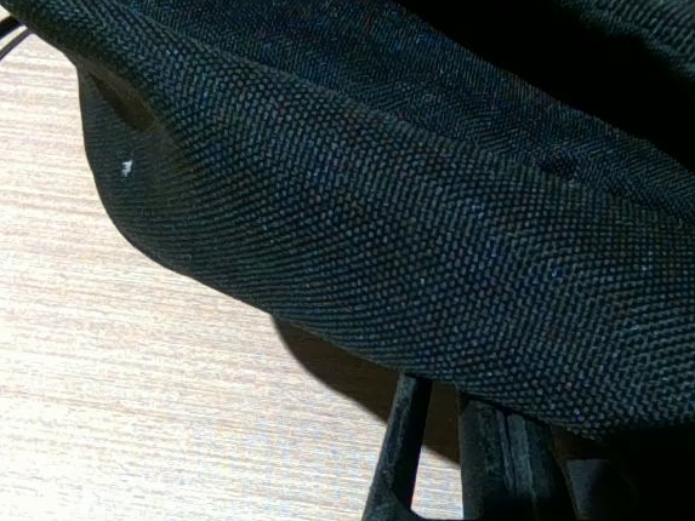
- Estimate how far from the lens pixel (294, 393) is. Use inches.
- 9.2 in
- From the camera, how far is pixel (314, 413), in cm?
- 22.9 cm
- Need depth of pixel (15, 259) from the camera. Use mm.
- 263 mm
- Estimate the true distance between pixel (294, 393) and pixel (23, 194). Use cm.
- 11.9 cm
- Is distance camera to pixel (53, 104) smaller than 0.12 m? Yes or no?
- no
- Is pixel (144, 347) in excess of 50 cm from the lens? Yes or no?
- no
